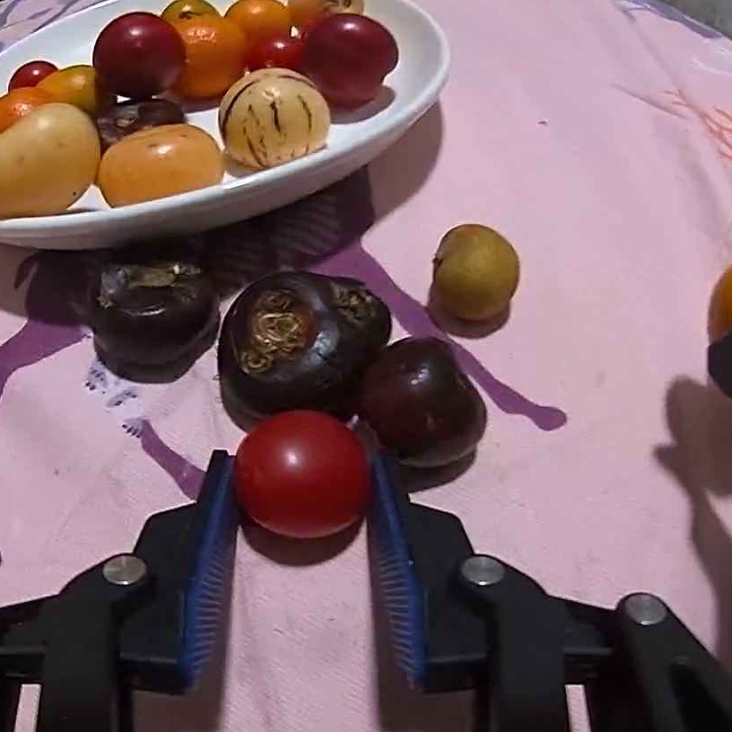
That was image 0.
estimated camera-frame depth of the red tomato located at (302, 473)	10.9 centimeters
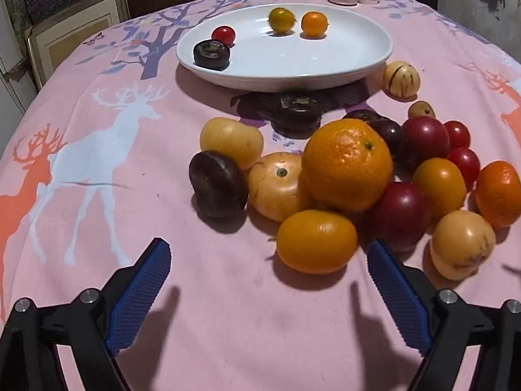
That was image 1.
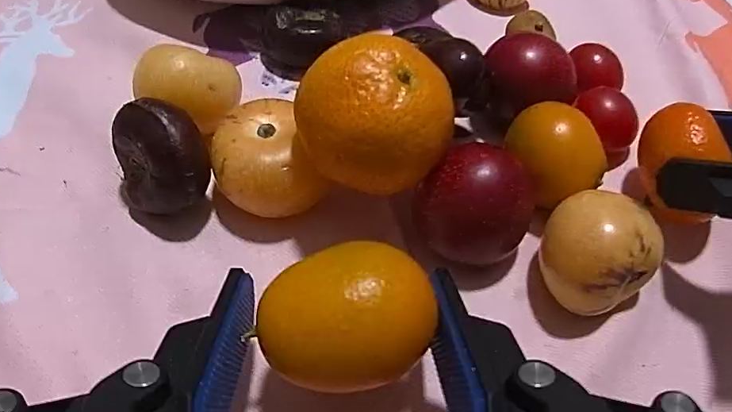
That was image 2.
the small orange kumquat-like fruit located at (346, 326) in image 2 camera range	9.3 centimeters
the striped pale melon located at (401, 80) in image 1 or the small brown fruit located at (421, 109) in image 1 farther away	The striped pale melon
